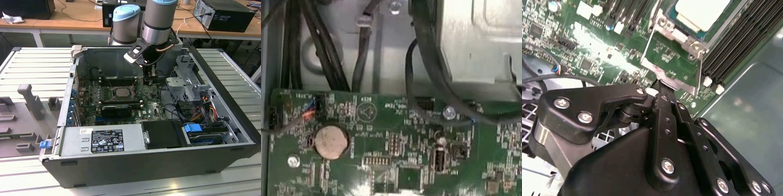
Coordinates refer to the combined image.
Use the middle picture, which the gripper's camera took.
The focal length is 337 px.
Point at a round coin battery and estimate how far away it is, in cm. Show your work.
Location: (330, 143)
Opposite edges: (314, 142), (349, 142)
Size in the image = 349 - 314 = 35 px
Real size ≈ 2.1 cm
Depth = focal length × real size / size in the image = 337 × 2.1 / 35 = 20.2 cm
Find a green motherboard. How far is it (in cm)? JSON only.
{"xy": [504, 163], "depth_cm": 20.5}
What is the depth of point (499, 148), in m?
0.204
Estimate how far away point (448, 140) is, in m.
0.205
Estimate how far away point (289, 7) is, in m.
0.219
